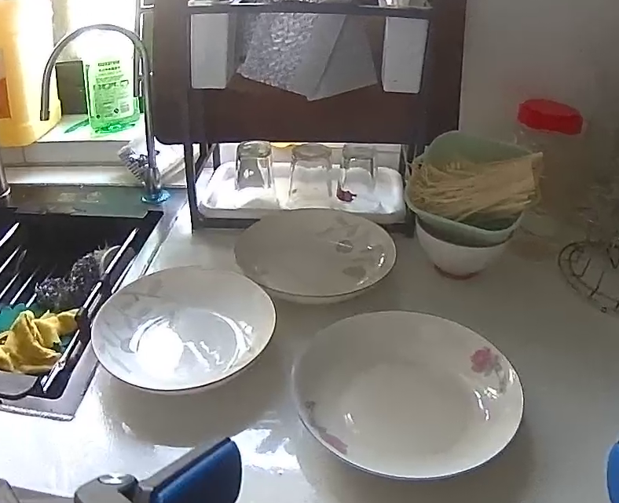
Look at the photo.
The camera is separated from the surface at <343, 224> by 739 mm.
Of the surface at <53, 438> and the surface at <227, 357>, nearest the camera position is the surface at <53, 438>.
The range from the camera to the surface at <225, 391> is 524 mm.
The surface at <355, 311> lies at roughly 631 mm from the camera.
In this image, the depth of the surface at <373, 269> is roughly 671 mm.
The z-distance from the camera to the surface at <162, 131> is 808 mm.
